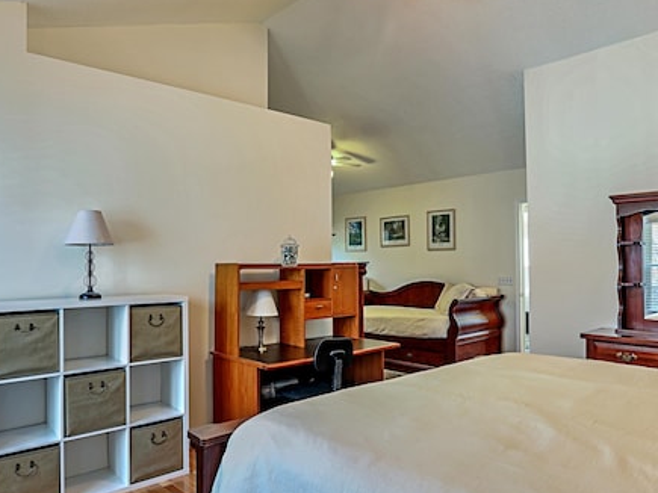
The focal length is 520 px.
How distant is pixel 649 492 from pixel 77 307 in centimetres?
261

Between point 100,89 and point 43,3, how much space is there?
1.76ft

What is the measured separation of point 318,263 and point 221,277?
74 cm

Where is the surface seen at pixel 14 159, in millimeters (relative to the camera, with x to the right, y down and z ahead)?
(-1728, -476, 2804)

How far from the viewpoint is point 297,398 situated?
3351 millimetres

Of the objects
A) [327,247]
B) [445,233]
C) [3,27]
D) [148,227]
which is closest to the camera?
[3,27]

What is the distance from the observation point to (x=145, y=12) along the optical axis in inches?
139

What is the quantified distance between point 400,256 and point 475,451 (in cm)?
595

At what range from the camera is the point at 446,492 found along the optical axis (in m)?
1.09

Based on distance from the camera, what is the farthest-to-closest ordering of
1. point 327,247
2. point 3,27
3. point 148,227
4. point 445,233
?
point 445,233 > point 327,247 > point 148,227 > point 3,27

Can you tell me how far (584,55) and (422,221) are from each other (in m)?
3.27

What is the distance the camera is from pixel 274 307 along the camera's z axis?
3.52m

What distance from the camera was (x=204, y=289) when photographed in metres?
3.62

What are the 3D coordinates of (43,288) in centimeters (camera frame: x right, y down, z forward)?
(-163, 24, 290)

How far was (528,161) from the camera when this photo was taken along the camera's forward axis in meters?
4.17

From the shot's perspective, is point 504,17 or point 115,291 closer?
point 115,291

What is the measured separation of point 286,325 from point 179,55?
225 centimetres

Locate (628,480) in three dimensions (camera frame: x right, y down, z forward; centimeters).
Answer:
(64, 50, 110)

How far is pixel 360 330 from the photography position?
4.12 metres

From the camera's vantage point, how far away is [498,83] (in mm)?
4516

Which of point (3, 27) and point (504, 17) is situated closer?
point (3, 27)

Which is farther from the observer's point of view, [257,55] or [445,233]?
[445,233]

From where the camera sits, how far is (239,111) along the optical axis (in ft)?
12.6
